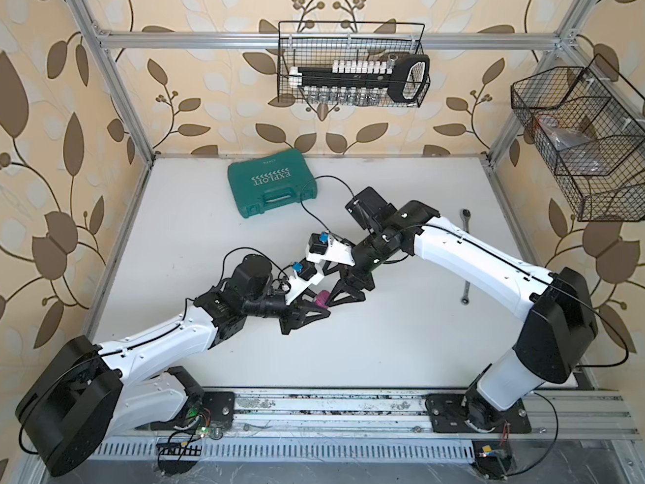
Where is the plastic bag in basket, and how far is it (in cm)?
(578, 152), 71.1 cm
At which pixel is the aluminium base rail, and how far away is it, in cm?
(600, 427), 73.6 cm
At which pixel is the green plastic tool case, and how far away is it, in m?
(267, 182), 1.096 m
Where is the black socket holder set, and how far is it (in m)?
(346, 83), 0.882 m
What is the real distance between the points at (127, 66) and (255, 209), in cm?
54.1
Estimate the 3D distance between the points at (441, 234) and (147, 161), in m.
1.051
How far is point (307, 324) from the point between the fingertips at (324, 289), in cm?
7.7
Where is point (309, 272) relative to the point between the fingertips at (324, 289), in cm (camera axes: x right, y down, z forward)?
-3.4, -5.4, -7.9
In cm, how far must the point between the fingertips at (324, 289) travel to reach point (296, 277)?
10.4
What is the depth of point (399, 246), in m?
0.598
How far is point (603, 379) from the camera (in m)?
0.816
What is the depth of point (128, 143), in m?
1.165
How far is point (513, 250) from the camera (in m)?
1.006
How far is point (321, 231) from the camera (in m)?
0.670
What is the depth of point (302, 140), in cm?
122.3
